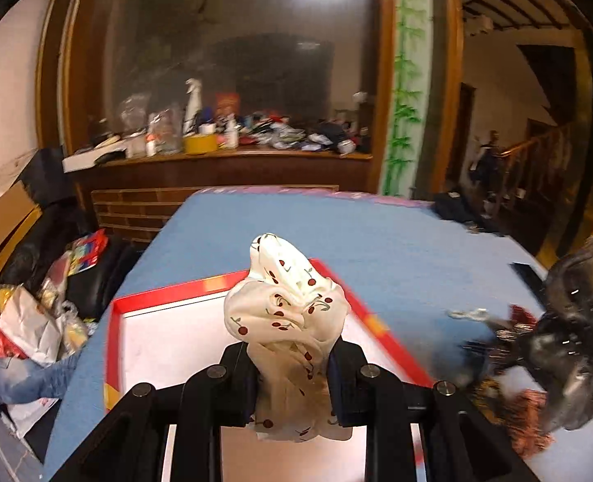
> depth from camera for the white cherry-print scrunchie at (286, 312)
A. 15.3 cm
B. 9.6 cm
B
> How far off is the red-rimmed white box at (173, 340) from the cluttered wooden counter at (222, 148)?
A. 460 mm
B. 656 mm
B
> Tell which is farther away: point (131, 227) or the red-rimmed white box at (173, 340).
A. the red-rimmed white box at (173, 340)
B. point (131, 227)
B
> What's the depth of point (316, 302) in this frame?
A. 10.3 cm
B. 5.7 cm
A
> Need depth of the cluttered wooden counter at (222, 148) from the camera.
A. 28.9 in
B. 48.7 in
A
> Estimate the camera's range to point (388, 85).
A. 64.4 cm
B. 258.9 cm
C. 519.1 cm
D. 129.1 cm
A
